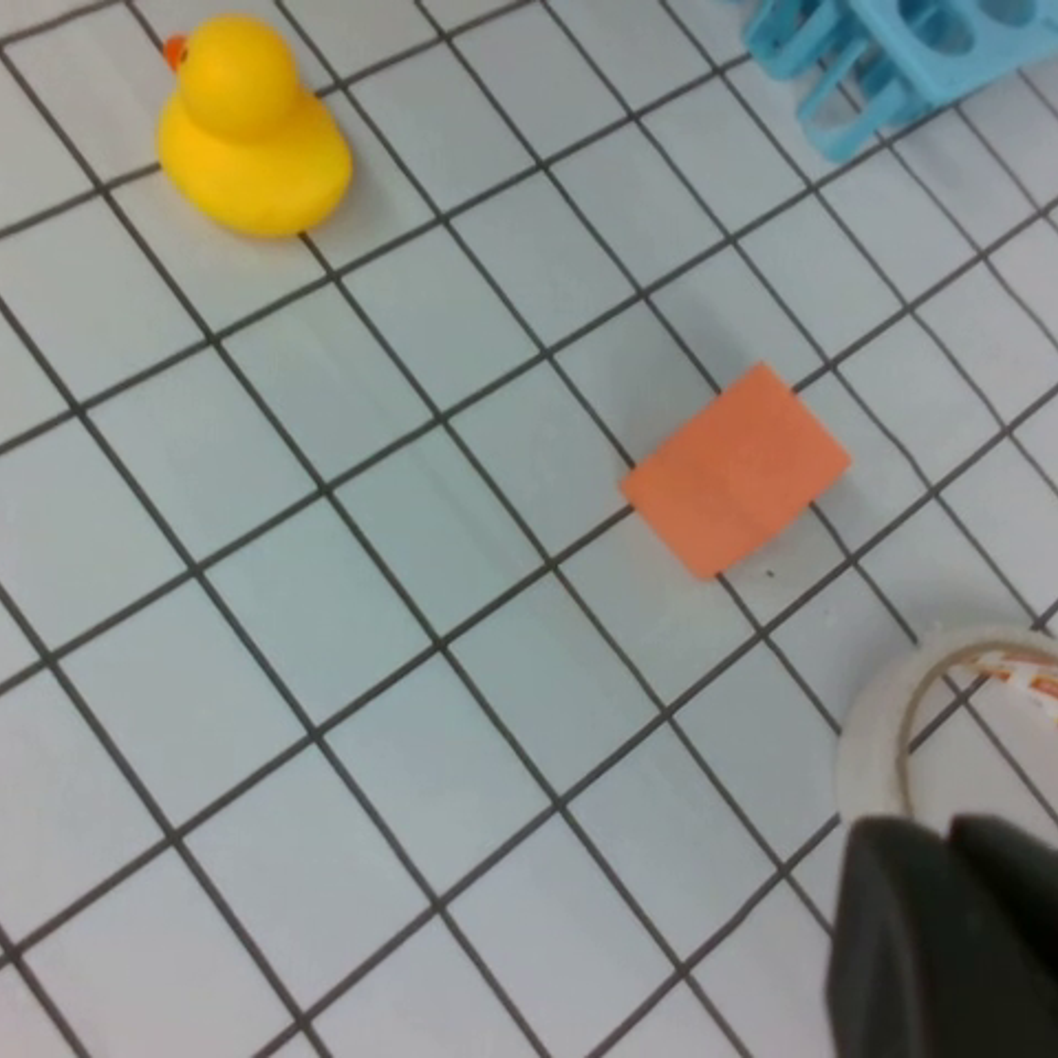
[request] Sliding the orange cube at pixel (754,457) straight sideways in the image until it meets the tape roll, which direction would it travel: left or right?
[reply] right
[request] Wiping the photo from its left edge toward its right edge, which gets reached sooner, the orange cube at pixel (754,457) or the tape roll?
[reply] the orange cube
